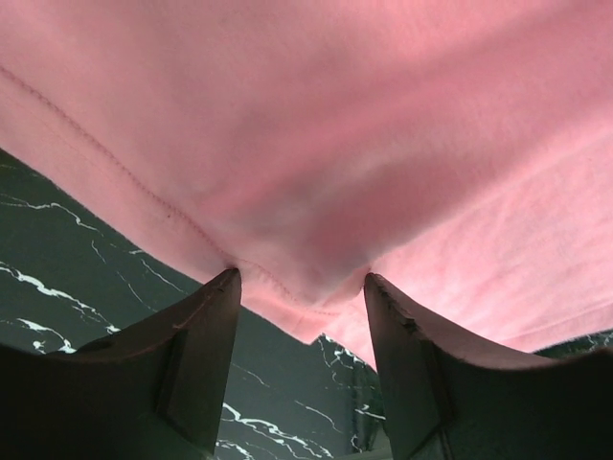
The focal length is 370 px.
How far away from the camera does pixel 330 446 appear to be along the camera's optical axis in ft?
0.909

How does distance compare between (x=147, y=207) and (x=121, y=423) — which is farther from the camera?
(x=147, y=207)

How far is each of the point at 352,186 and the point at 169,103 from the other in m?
0.062

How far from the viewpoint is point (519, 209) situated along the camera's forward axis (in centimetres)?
12.8

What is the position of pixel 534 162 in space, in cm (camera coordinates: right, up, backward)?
(6.8, 2.1, -11.1)

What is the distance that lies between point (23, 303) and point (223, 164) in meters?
0.146

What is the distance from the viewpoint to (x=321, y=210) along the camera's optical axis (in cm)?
12.8

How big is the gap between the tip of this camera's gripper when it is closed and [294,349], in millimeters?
64

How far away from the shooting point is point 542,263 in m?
0.143

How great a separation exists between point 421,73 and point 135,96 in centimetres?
8.2

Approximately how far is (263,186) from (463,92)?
65 mm

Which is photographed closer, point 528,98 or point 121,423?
point 121,423

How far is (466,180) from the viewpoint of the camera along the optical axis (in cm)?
11.4

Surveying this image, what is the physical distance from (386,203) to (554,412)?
8.6 cm

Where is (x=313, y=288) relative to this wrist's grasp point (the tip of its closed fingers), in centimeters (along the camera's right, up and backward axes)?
(0.4, -0.3, 0.0)

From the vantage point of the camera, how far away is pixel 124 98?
0.360 feet

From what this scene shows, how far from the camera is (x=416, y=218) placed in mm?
125

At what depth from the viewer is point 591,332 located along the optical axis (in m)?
0.164

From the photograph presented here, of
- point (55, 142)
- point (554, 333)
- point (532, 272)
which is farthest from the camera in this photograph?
point (554, 333)

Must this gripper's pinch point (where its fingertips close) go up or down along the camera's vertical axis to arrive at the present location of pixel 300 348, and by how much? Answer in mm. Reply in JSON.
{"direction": "down", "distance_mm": 41}

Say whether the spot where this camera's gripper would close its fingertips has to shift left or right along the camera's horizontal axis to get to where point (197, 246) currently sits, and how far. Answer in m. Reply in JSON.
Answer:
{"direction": "left", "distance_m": 0.040}

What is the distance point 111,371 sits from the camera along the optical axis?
52 millimetres

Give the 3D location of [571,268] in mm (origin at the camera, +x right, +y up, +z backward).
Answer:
(103, -14, -144)

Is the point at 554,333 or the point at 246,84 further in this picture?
the point at 554,333

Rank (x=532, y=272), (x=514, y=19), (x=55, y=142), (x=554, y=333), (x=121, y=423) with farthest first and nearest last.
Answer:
(x=554, y=333), (x=532, y=272), (x=55, y=142), (x=514, y=19), (x=121, y=423)

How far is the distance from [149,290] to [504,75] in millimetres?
162

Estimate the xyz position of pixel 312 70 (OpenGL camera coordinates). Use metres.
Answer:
(0.001, 0.045, -0.102)
